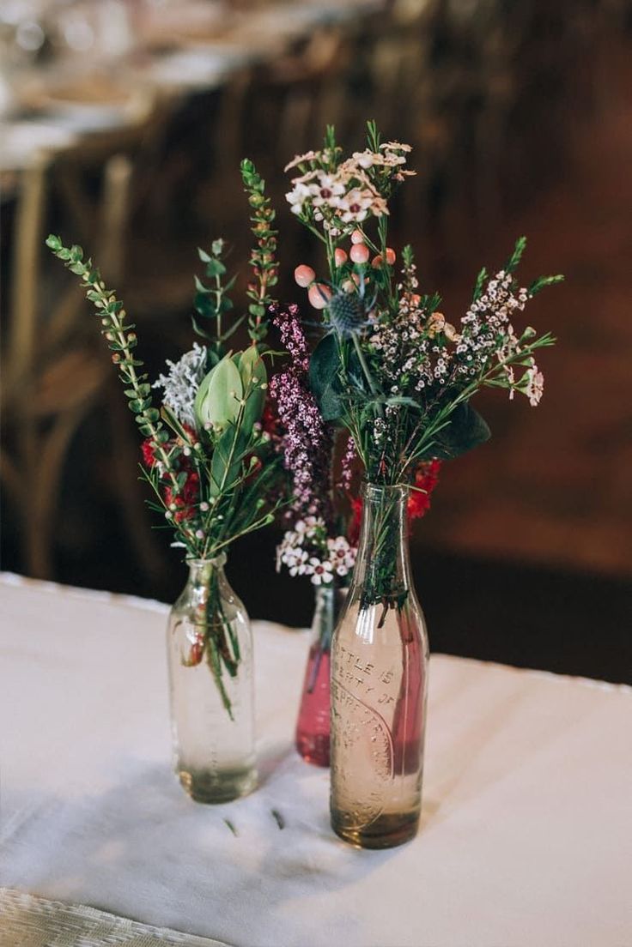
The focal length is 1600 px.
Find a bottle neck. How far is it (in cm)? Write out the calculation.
Position in the image: (383, 547)
Opposite edges: (381, 602), (385, 487)
Apparent size = √((385 − 381)² + (602 − 487)²) = 115 px
Physical size ≈ 7.1 cm
Distance from the camera = focal length × physical size ÷ apparent size = 1600 × 7.1 ÷ 115 = 98.8 cm
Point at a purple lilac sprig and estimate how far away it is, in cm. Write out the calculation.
Position in the image: (308, 466)
Opposite edges: (287, 307), (323, 583)
Apparent size = √((323 − 287)² + (583 − 307)²) = 278 px
Physical size ≈ 17.6 cm
Distance from the camera = focal length × physical size ÷ apparent size = 1600 × 17.6 ÷ 278 = 101.3 cm
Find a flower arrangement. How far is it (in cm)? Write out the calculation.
Position in the image: (206, 415)
Opposite edges: (228, 710), (244, 161)
Apparent size = √((244 − 228)² + (710 − 161)²) = 549 px
Physical size ≈ 34.7 cm
Distance from the camera = focal length × physical size ÷ apparent size = 1600 × 34.7 ÷ 549 = 101.1 cm
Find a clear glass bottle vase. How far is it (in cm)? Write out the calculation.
Position in the image: (379, 685)
Opposite edges: (373, 847), (385, 487)
Apparent size = √((385 − 373)² + (847 − 487)²) = 360 px
Physical size ≈ 22.7 cm
Distance from the camera = focal length × physical size ÷ apparent size = 1600 × 22.7 ÷ 360 = 100.9 cm
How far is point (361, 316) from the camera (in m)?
0.91
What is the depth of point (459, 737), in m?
1.18
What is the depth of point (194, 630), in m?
1.04
